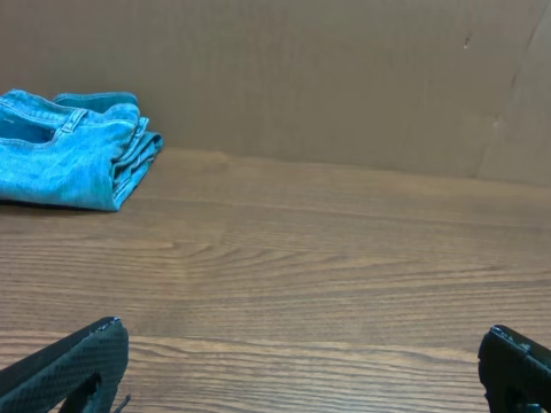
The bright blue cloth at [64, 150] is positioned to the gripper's left.
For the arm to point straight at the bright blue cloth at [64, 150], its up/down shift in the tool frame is 57 millimetres down.
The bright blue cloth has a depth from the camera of 428 millimetres.
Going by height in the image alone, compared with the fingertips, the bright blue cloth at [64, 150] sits higher.
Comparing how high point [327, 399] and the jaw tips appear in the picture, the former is lower.
